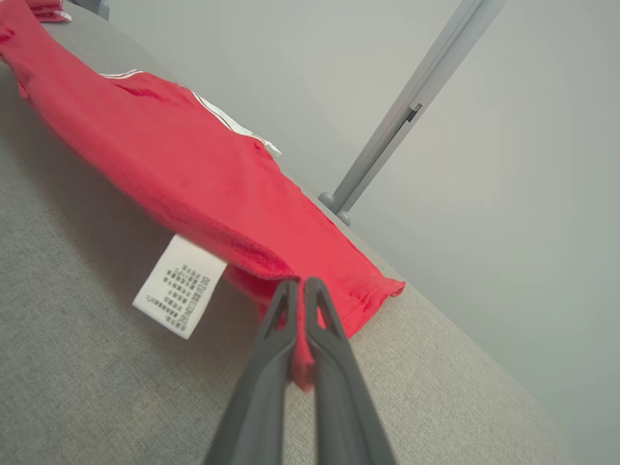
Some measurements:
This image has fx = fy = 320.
> I'd like the distance from the camera to the spot at pixel (x=401, y=92). (in centimetres) Just the number.
62.9
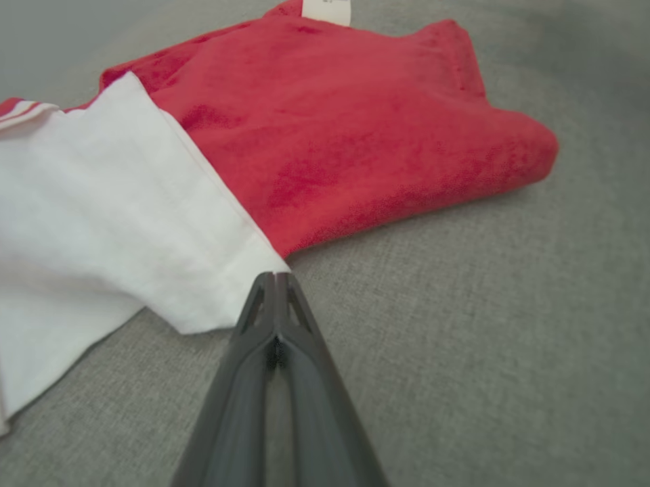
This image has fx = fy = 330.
> I'd like the distance from the camera to the spot at pixel (x=42, y=403). (in centimetres) Just the number.
7.8
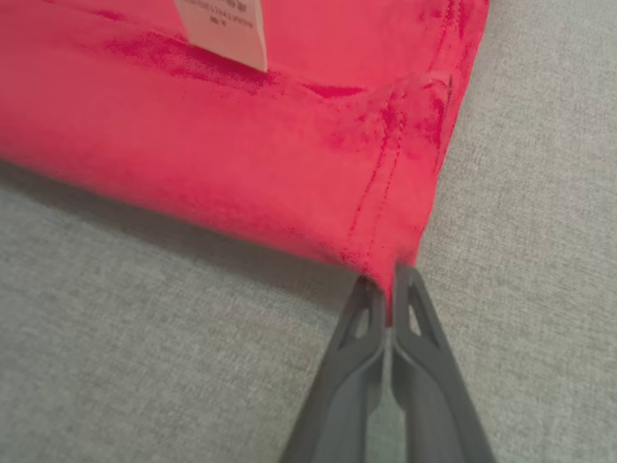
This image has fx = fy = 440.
> I'd like the distance from the camera to the spot at pixel (x=442, y=204). (in centimetres) Just the number.
13.6
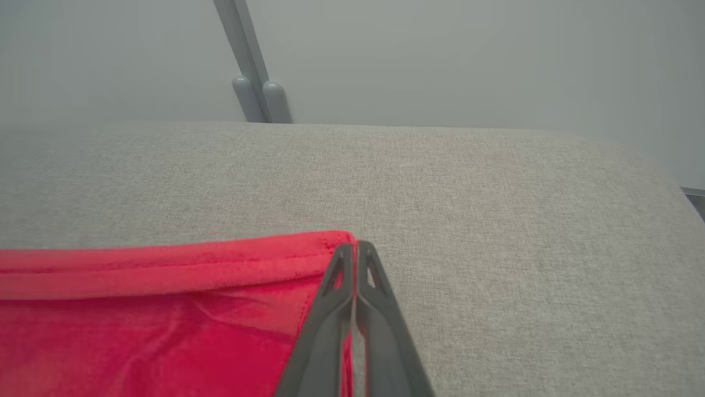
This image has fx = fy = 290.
> I'd like the distance from the camera to the spot at pixel (x=538, y=110). (in centimetres) Just the number.
50.0
